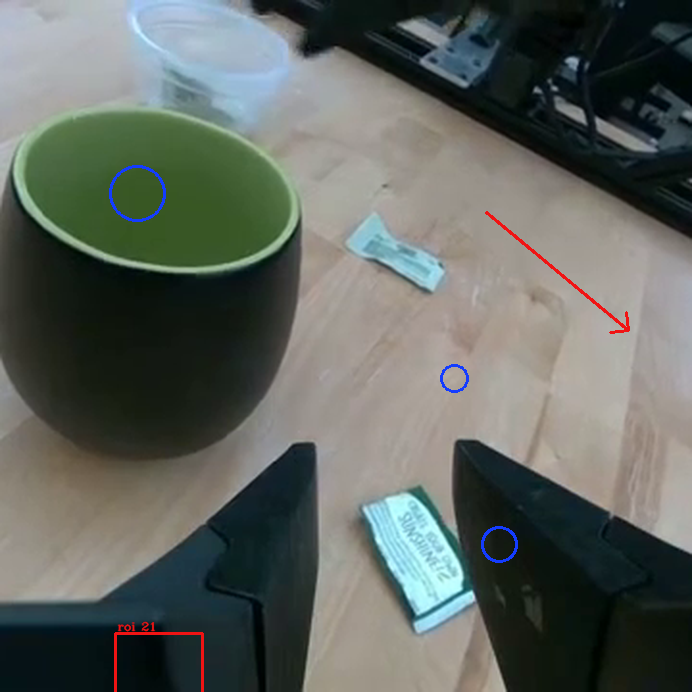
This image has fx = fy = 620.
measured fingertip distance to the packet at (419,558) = 15.5 cm
